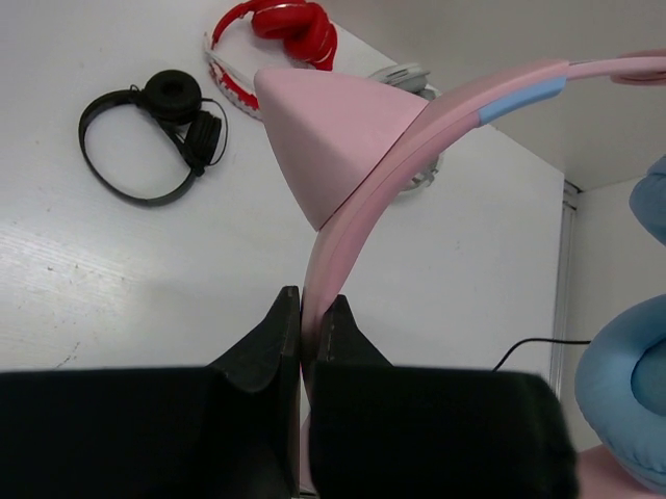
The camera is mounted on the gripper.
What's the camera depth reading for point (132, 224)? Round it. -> about 51 centimetres
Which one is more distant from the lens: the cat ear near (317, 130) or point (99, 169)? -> point (99, 169)
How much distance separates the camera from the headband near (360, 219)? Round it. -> about 11 centimetres
